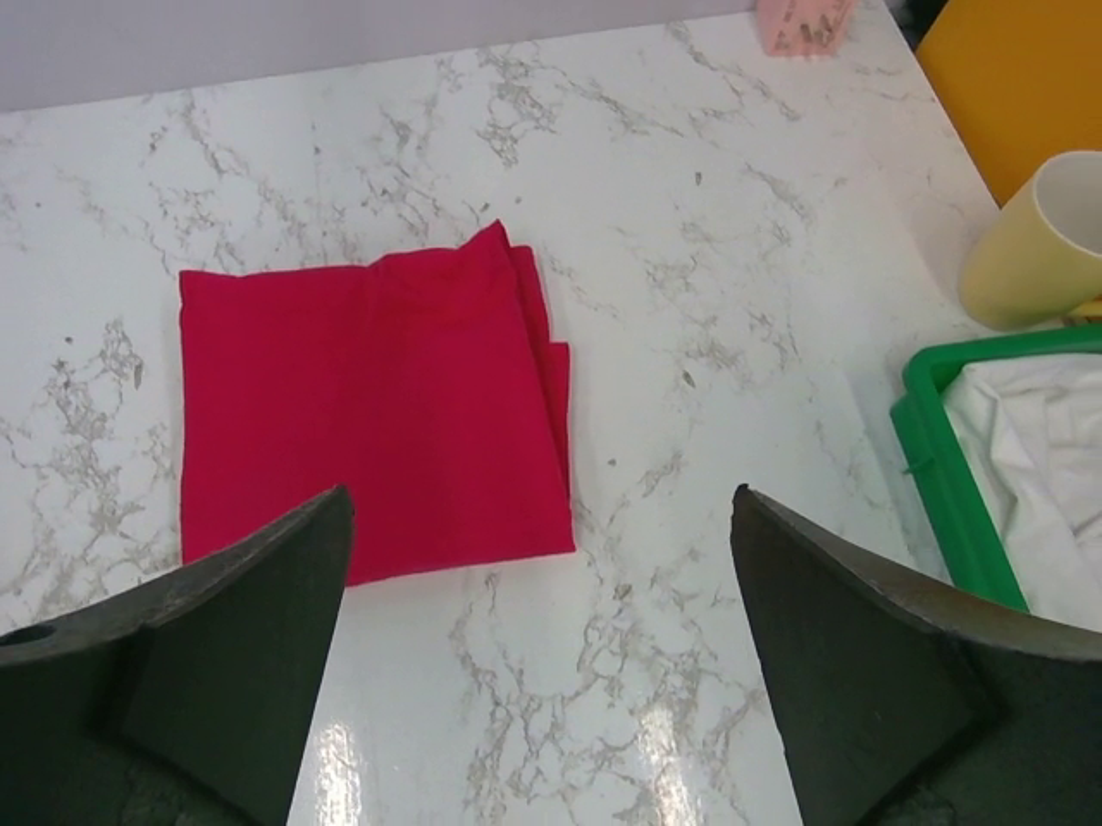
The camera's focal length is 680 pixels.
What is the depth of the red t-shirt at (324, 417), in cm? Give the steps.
Real size: about 23.9 cm
Edges: (184, 439), (569, 381)
Apparent size = sqrt((569 - 184)^2 + (439 - 381)^2) = 389 px
Distance from the camera = focal length * real size / apparent size = 680 * 23.9 / 389 = 41.8 cm
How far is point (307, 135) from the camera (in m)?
0.54
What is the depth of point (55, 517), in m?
0.42
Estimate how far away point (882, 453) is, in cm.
44.1
